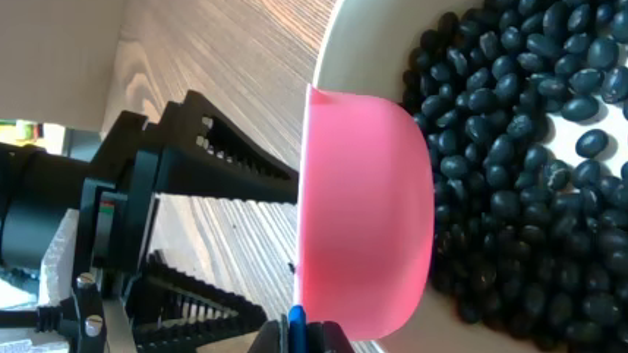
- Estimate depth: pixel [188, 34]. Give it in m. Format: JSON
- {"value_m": 0.562}
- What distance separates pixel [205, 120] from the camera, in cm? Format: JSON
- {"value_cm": 22.2}
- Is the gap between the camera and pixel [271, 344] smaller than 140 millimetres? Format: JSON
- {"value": true}
